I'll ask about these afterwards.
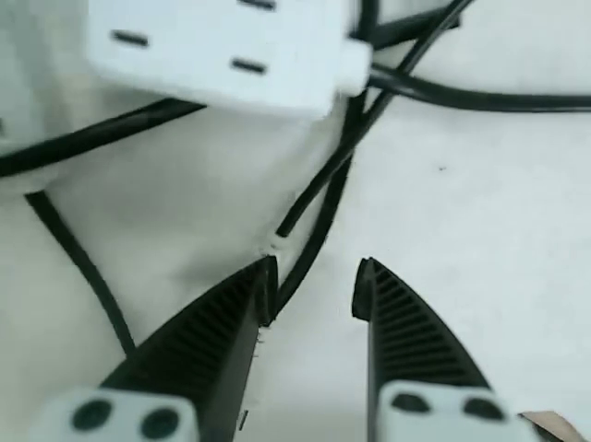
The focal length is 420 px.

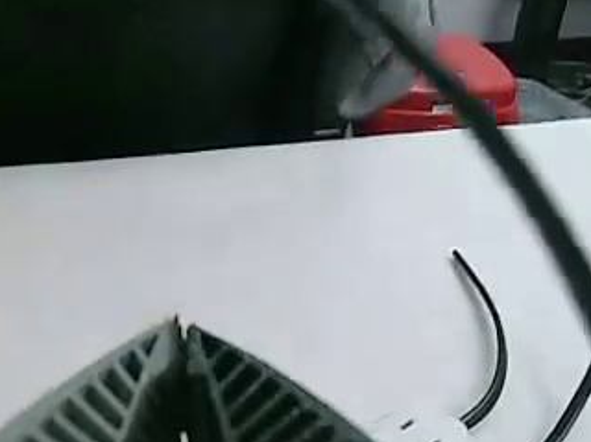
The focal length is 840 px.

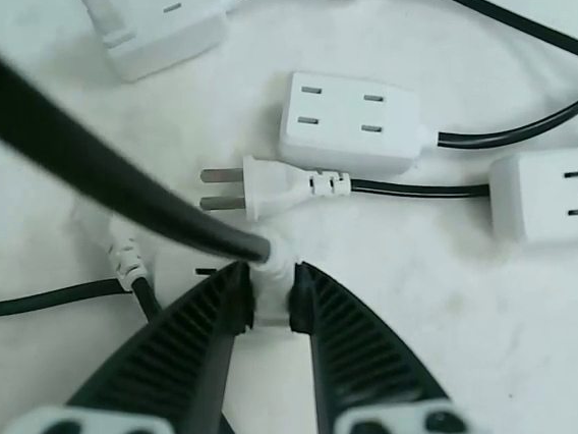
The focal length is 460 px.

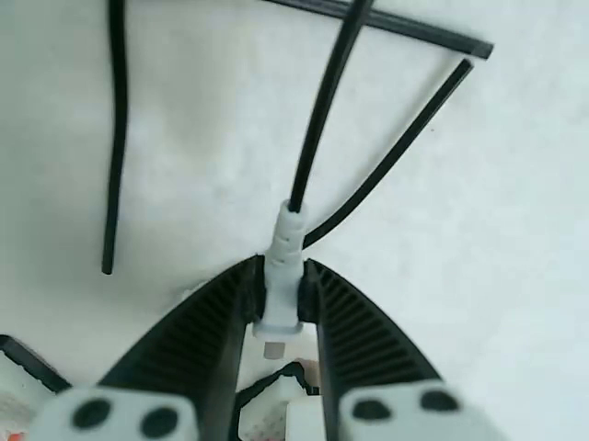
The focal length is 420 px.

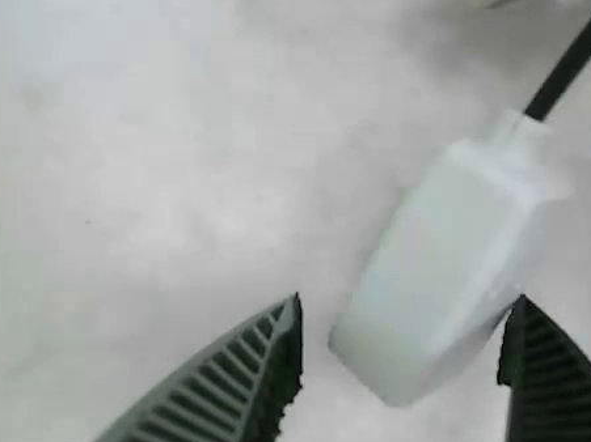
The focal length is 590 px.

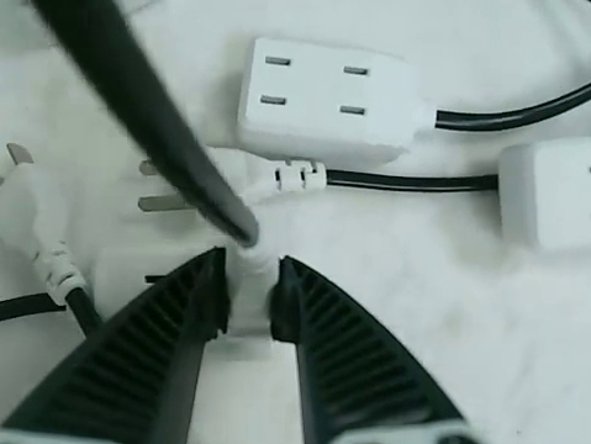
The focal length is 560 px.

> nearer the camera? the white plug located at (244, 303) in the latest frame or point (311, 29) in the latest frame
The white plug located at (244, 303) in the latest frame
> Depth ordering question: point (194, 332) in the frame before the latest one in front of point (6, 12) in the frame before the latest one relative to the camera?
No
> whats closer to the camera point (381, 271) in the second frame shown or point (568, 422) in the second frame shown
Point (568, 422) in the second frame shown
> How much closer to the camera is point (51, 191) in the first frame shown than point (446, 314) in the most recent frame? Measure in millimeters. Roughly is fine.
40 mm
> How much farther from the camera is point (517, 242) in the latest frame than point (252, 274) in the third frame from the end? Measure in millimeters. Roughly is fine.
41 mm
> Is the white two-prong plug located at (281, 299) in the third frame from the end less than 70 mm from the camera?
No
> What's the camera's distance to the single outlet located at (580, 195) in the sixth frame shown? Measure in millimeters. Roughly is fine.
159 mm
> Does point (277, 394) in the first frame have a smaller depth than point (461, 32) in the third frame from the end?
No
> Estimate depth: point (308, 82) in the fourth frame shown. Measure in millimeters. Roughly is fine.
154 mm
